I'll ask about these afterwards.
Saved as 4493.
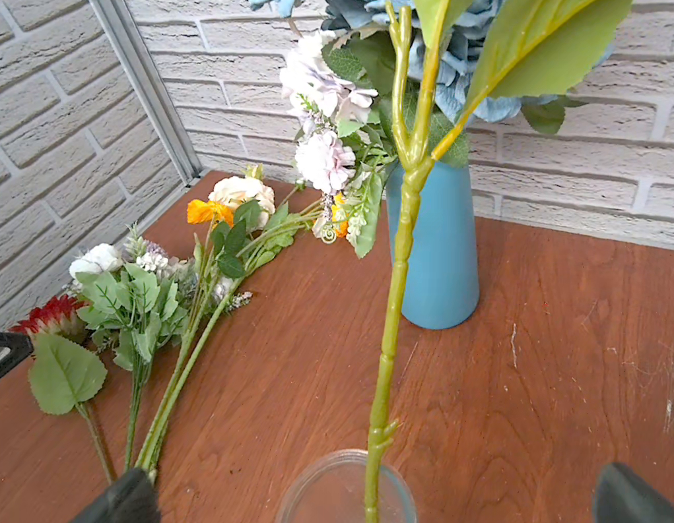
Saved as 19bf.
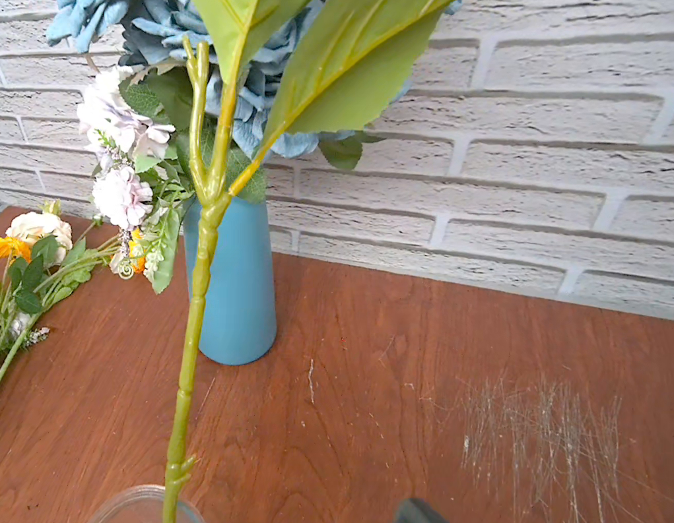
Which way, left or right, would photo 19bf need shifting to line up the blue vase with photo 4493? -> right
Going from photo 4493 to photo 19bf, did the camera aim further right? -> yes
